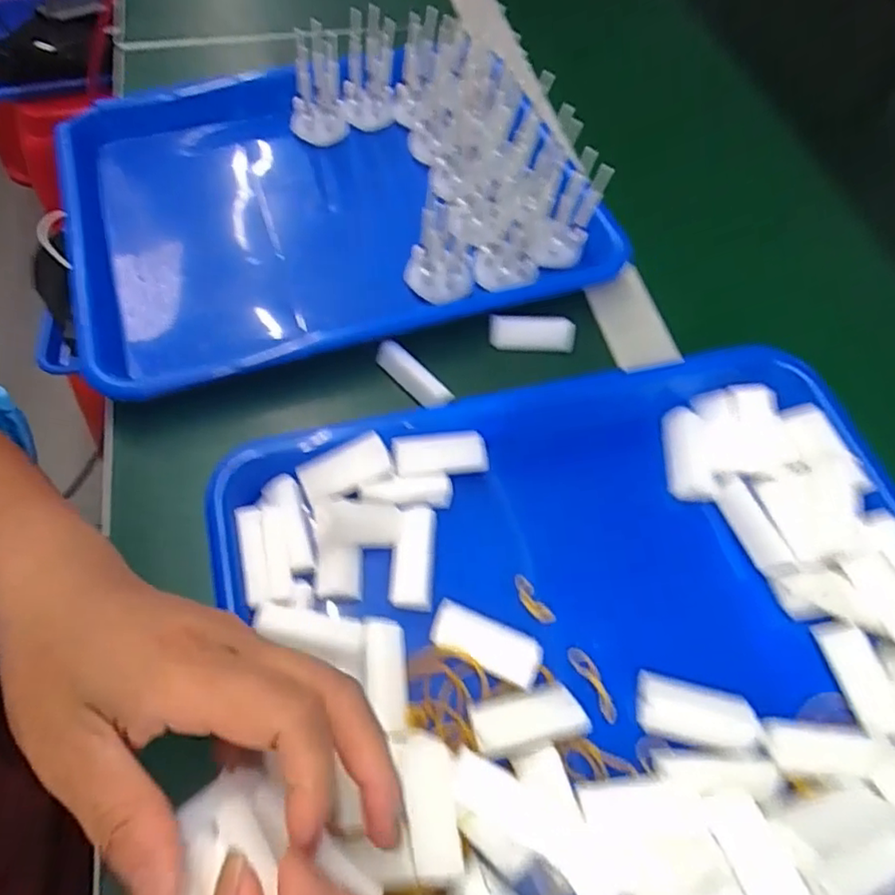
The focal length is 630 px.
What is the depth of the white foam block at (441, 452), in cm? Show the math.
Edges: (394, 460), (487, 451)
True span ≈ 4.8 cm
Span in pixels = √((487 − 394)² + (460 − 451)²) = 93 px
Distance from the camera = focal length × true span ÷ span in pixels = 630 × 4.8 ÷ 93 = 32.5 cm
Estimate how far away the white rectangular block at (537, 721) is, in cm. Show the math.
Edges: (474, 738), (581, 706)
True span ≈ 4.8 cm
Span in pixels = √((581 − 474)² + (738 − 706)²) = 112 px
Distance from the camera = focal length × true span ÷ span in pixels = 630 × 4.8 ÷ 112 = 27.0 cm
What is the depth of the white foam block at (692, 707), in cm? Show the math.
Edges: (637, 701), (763, 734)
True span ≈ 5.7 cm
Span in pixels = √((763 − 637)² + (734 − 701)²) = 130 px
Distance from the camera = focal length × true span ÷ span in pixels = 630 × 5.7 ÷ 130 = 27.6 cm
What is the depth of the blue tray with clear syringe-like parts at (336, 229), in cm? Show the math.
Edges: (40, 363), (615, 218)
True span ≈ 39.4 cm
Span in pixels = √((615 − 40)² + (363 − 218)²) = 593 px
Distance from the camera = focal length × true span ÷ span in pixels = 630 × 39.4 ÷ 593 = 41.9 cm
